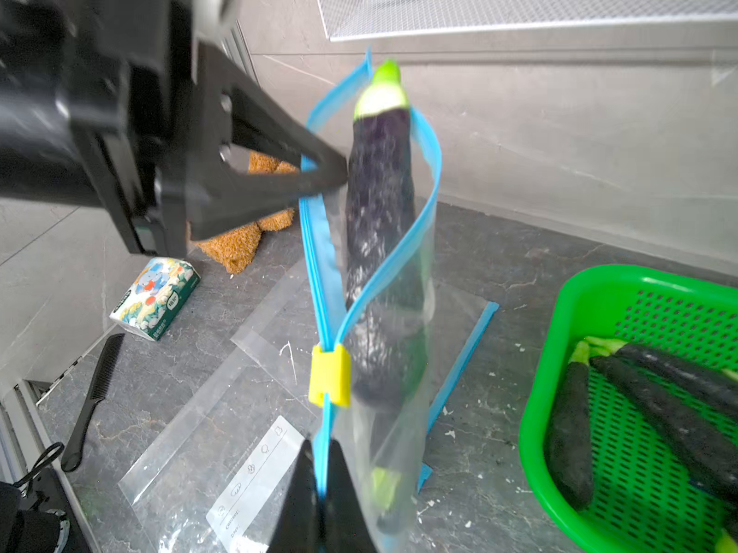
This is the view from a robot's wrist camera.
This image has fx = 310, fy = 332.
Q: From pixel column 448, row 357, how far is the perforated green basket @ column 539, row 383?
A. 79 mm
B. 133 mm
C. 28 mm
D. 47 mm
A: B
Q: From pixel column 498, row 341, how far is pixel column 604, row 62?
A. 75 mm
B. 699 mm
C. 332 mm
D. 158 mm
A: C
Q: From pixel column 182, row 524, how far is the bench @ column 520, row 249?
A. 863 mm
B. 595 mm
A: B
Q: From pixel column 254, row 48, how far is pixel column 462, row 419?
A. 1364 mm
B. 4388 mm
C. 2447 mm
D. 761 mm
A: D
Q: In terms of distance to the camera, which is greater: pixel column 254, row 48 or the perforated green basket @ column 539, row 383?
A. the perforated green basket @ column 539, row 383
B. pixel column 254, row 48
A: B
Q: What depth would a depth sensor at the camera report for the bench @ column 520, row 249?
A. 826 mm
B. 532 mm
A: B
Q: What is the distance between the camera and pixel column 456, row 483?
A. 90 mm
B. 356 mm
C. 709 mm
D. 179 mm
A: B
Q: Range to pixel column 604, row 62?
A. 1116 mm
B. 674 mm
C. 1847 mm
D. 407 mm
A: D
